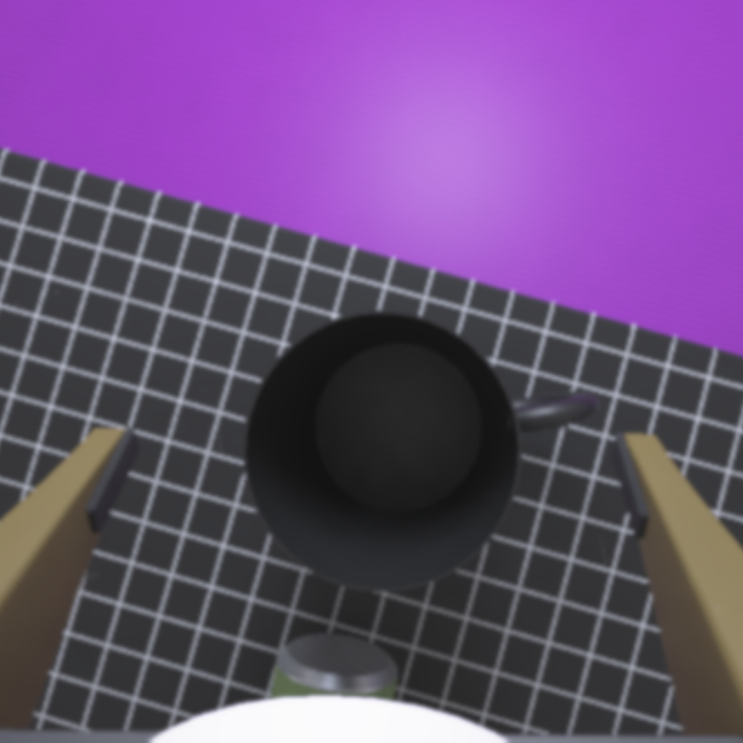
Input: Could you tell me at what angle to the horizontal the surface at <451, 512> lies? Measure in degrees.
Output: 83 degrees.
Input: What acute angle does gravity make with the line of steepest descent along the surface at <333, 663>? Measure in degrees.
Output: 1 degree.
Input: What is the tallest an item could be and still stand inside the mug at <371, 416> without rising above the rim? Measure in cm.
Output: 9.2 centimetres.
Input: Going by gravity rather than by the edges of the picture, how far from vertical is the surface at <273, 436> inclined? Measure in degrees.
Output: 5 degrees.
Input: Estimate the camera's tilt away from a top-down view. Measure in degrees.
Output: 6 degrees.
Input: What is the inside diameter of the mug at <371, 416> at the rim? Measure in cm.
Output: 9.7 centimetres.
